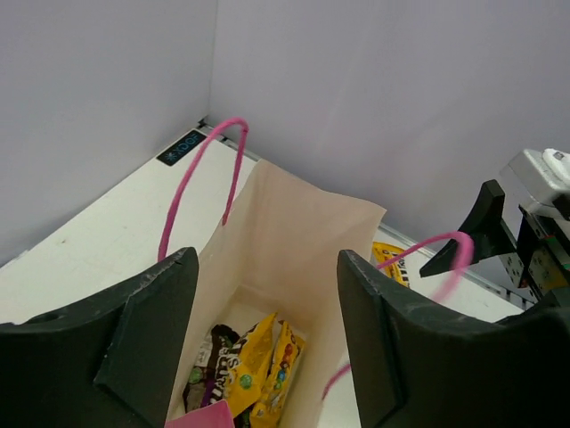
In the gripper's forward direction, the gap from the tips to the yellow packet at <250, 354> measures 4.4 centimetres.
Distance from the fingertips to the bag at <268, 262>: 23.6 centimetres.
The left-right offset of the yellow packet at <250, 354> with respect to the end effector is 2.5 centimetres to the left.
